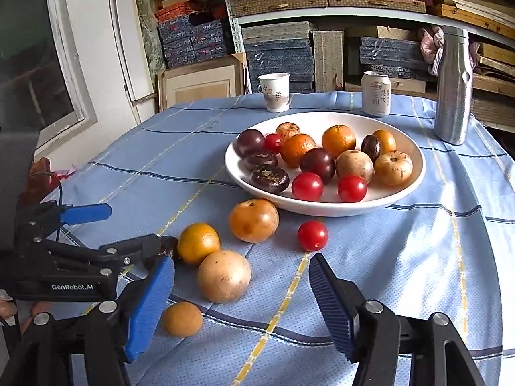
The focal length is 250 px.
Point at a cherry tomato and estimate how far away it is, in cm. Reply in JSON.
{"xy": [313, 233], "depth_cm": 20.2}
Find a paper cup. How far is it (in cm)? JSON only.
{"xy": [275, 85], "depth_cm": 50.4}
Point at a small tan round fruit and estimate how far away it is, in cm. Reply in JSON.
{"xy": [181, 320], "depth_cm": 15.2}
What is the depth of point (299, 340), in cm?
14.7
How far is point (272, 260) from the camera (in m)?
0.213
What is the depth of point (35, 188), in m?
0.578
